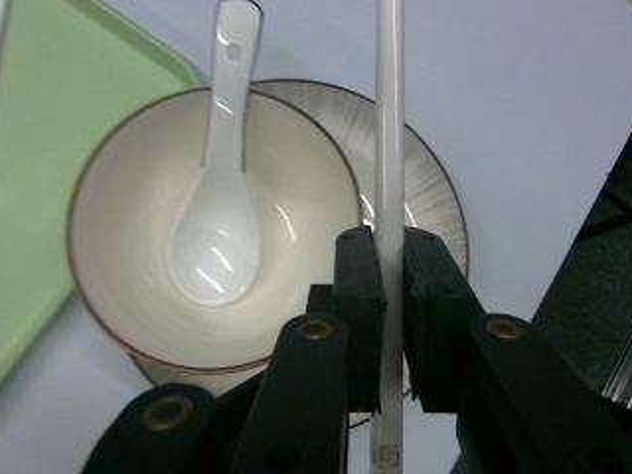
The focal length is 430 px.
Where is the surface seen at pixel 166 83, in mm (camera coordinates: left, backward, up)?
(85, -252, 88)

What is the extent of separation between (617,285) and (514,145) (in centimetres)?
93.5

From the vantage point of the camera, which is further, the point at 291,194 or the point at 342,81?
the point at 342,81

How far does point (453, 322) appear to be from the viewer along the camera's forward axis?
0.072m

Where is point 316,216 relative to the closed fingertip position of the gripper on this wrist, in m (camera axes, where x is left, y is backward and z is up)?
(0.017, -0.107, 0.017)

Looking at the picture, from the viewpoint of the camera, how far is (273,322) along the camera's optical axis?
211 mm

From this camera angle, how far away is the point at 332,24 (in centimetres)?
27.0

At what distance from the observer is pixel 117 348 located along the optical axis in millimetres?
233

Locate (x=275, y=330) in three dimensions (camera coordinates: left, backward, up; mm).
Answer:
(19, -205, -44)

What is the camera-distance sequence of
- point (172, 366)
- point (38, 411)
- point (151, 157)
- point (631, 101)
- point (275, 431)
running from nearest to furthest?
point (275, 431), point (172, 366), point (151, 157), point (38, 411), point (631, 101)

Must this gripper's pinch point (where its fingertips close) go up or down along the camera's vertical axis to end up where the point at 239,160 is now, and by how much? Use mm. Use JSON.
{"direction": "up", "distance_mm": 40}

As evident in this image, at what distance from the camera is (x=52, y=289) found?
0.759 ft

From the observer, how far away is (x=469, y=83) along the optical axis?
10.72 inches

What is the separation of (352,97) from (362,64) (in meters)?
0.050

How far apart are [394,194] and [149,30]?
229mm

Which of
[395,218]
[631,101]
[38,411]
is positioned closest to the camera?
[395,218]

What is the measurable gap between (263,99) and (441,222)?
0.118m

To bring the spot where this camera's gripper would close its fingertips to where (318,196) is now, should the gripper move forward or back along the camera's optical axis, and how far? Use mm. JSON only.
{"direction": "forward", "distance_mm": 99}

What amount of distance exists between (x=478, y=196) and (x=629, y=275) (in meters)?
0.976

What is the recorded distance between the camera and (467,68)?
27.4 centimetres

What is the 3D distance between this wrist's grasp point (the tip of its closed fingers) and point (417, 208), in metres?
0.141

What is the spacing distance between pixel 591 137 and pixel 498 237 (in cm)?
10.1

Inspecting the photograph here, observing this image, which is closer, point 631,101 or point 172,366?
point 172,366

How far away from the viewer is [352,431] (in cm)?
23.6

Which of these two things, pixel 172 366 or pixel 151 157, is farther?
pixel 151 157

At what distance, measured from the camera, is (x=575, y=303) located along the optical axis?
956mm

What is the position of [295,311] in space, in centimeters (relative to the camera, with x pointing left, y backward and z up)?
(1.0, -21.3, -3.6)
